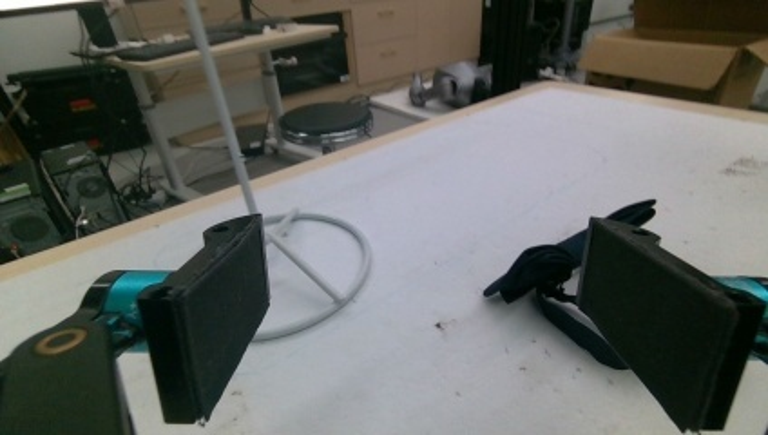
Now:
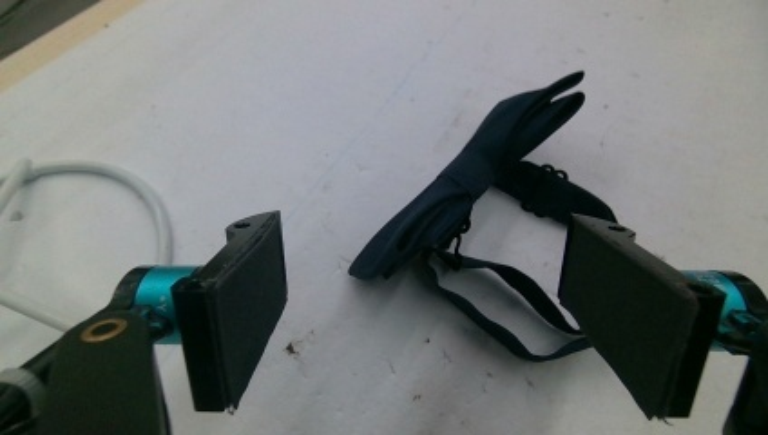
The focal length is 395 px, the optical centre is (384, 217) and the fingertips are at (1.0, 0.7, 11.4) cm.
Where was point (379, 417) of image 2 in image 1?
[494, 373]
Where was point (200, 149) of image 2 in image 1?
[392, 221]
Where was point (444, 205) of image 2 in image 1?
[548, 256]
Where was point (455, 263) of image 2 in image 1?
[560, 293]
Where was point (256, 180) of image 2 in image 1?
[425, 241]
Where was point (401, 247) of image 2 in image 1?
[516, 279]
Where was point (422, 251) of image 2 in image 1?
[536, 287]
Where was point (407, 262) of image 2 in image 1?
[525, 295]
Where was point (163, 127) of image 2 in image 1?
[372, 207]
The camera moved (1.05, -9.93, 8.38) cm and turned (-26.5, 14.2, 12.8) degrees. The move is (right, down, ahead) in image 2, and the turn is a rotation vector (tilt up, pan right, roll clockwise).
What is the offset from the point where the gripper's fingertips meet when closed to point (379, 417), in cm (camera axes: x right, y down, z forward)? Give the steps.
Match in image 1: (494, 373)
Lens distortion: small
With the camera's turn undone = (494, 373) rotated by (26.5, -14.2, -12.8) degrees = (398, 166)
Parallax in y = 166 − 417 = -251 px
Pixels from centre = 166 − 217 = -51 px
Depth = (focal length × move down − pixels from centre × move ahead) / parallax = (395 × (-9.93) − (-51) × 8.38) / (-251) = (-3922.35 − (-427.38)) / (-251) = -3494.97 / (-251) = 13.9 cm
Right of the camera = (x − centre x) × depth / focal length = (379 − 384) × 13.9 / 395 = -0.2 cm
Down from the camera = (y − centre y) × depth / focal length = (417 − 217) × 13.9 / 395 = 7.0 cm
Offset = (right, down, depth) − fingertips = (-0.2, 7.0, 13.9) − (1.0, 0.7, 11.4) = (-1.2, 6.3, 2.5) cm
If I closed now, would that point be between the fingertips? no
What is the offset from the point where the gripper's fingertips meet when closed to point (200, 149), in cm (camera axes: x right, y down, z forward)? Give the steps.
Match in image 1: (392, 221)
Lens distortion: small
With the camera's turn undone = (392, 221) rotated by (26.5, -14.2, -12.8) degrees = (265, 33)
Parallax in y = 33 − 149 = -116 px
Pixels from centre = 33 − 217 = -184 px
Depth = (focal length × move down − pixels from centre × move ahead) / parallax = (395 × (-9.93) − (-184) × 8.38) / (-116) = (-3922.35 − (-1541.92)) / (-116) = -2380.43 / (-116) = 20.5 cm
Right of the camera = (x − centre x) × depth / focal length = (200 − 384) × 20.5 / 395 = -9.5 cm
Down from the camera = (y − centre y) × depth / focal length = (149 − 217) × 20.5 / 395 = -3.5 cm
Offset = (right, down, depth) − fingertips = (-9.5, -3.5, 20.5) − (1.0, 0.7, 11.4) = (-10.5, -4.2, 9.1) cm
If I closed now, would that point be between the fingertips? no
